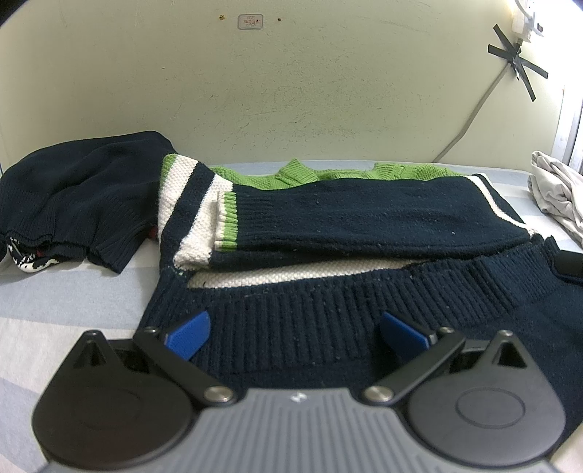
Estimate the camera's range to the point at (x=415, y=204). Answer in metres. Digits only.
0.229

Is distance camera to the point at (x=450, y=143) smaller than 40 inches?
yes

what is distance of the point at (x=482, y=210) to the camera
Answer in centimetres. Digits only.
23.2

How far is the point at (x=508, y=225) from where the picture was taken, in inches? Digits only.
8.5

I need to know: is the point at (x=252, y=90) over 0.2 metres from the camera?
yes

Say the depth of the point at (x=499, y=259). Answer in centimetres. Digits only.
18.2

